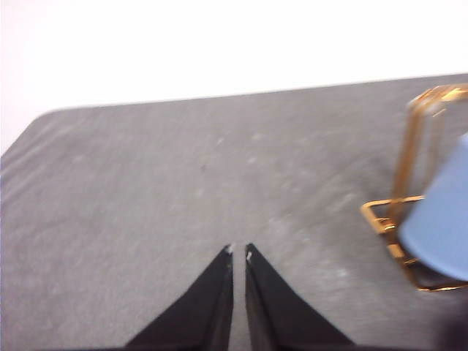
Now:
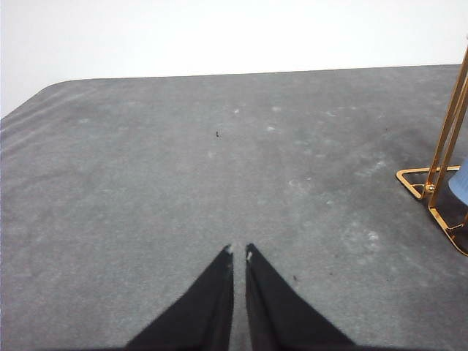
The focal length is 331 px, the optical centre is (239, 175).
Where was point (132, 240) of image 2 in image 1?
[137, 288]
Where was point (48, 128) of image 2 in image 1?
[45, 168]
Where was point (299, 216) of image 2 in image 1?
[279, 255]
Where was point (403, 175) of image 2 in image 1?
[369, 207]
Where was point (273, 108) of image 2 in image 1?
[253, 136]
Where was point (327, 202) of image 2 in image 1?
[304, 240]
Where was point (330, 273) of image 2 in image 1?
hidden
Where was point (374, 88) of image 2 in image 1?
[346, 109]
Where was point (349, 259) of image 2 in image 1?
[321, 296]
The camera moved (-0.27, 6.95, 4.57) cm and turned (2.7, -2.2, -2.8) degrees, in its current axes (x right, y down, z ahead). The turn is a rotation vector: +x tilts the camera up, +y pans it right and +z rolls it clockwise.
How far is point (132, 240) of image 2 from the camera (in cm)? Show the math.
In image 1: (137, 288)
Lens distortion: small
Without the rotation = (137, 288) rotated by (-2.7, 2.2, 2.8) degrees = (143, 299)
Parallax in y = 299 − 240 = 59 px
Pixels from centre = 299 − 175 = 124 px
Depth = (focal length × move down − pixels from centre × move ahead) / parallax = (331 × 6.95 − 124 × 4.57) / 59 = (2300.45 − 566.68) / 59 = 1733.77 / 59 = 29.4 cm
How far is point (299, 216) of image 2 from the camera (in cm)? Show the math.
In image 1: (279, 255)
Lens distortion: small
Without the rotation = (279, 255) rotated by (-2.7, 2.2, 2.8) degrees = (288, 274)
Parallax in y = 274 − 216 = 58 px
Pixels from centre = 274 − 175 = 99 px
Depth = (focal length × move down − pixels from centre × move ahead) / parallax = (331 × 6.95 − 99 × 4.57) / 58 = (2300.45 − 452.43) / 58 = 1848.02 / 58 = 31.9 cm
